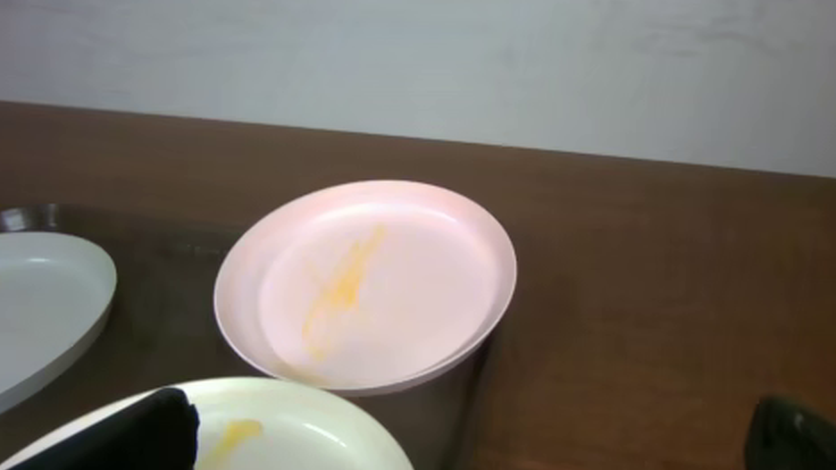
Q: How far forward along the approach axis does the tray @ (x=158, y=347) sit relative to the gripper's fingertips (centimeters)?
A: 20.5 cm
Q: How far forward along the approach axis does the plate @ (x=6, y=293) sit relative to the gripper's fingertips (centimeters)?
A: 24.9 cm
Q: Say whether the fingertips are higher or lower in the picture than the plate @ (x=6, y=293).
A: lower
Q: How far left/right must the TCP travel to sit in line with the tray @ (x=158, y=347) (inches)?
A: 7.3 in to the left
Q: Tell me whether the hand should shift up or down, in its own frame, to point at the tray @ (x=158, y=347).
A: down
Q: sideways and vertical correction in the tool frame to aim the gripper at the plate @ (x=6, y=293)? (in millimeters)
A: 309 mm to the left, 139 mm down
